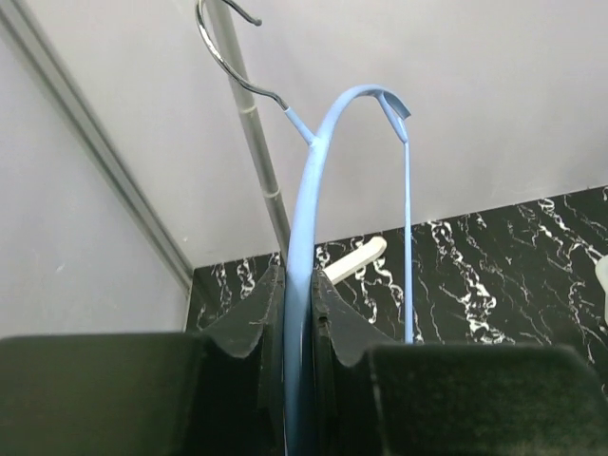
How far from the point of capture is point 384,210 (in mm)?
726

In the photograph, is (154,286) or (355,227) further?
(355,227)

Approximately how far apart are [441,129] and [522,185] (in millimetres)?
242

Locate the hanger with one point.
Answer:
(304,237)

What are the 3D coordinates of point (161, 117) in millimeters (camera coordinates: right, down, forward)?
(-211, -168, 541)

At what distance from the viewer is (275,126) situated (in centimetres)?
57.5

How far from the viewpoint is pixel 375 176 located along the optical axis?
0.67 m

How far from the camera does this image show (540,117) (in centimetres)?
61.3

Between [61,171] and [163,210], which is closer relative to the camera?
[61,171]

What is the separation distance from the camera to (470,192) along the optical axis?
0.72 m

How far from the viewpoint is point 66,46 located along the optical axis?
1.513 feet

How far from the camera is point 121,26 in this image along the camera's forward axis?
453mm

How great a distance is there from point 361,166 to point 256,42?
267 mm

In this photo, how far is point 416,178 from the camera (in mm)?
679

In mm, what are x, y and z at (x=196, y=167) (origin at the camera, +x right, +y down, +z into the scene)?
(-181, -105, 611)

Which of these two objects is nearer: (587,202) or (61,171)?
(61,171)

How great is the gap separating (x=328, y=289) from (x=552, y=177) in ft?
2.52

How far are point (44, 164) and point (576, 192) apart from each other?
911 millimetres
